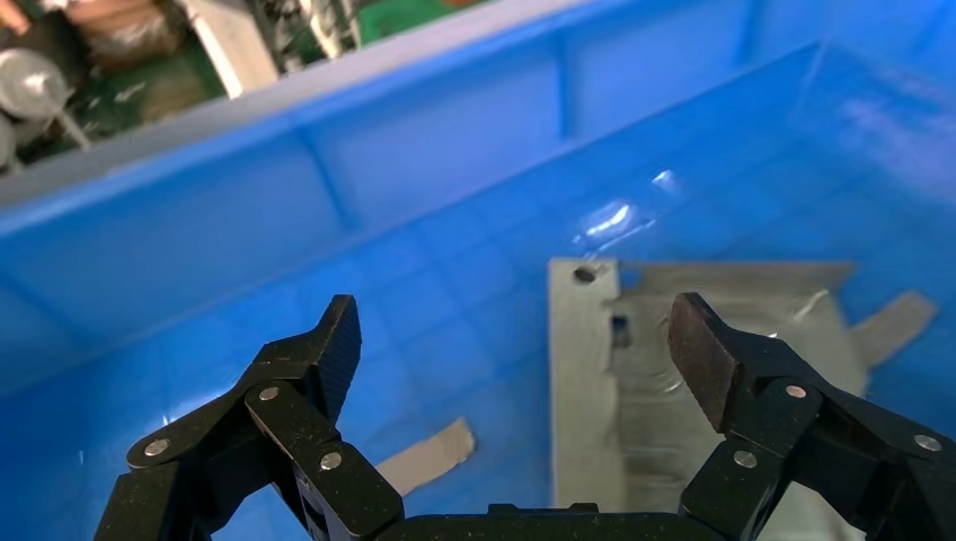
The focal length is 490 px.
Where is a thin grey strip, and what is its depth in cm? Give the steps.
Pixel: (423, 455)
Endpoints: (419, 441), (440, 477)
Size in the image = √((440 - 419)² + (477 - 441)²) = 42 px
Physical size ≈ 1.8 cm
Distance = focal length · physical size / size in the image = 490 · 1.8 / 42 = 21.0 cm
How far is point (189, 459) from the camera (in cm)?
9.2
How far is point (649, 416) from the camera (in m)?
0.207
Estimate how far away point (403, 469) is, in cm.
21.3
